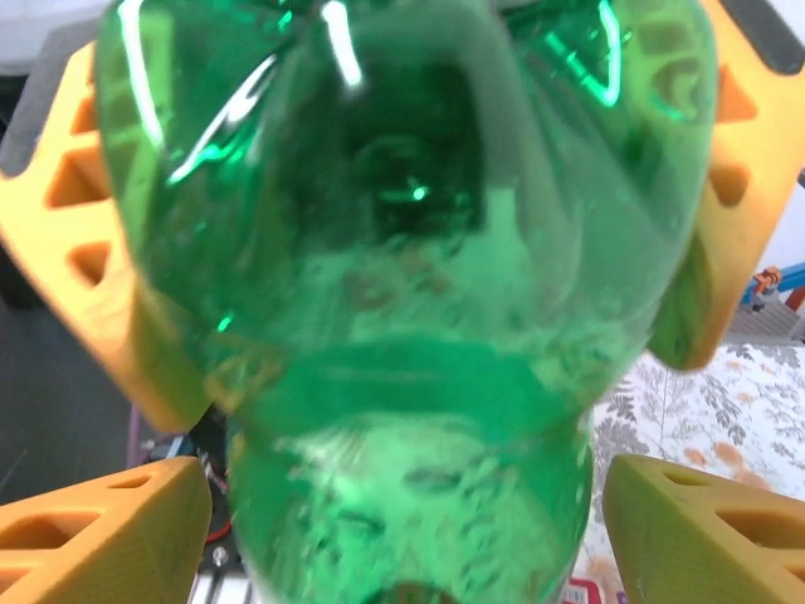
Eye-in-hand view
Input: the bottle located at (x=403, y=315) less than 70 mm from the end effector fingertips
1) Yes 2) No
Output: 1
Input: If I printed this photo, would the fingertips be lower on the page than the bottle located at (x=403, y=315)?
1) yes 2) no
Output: 1
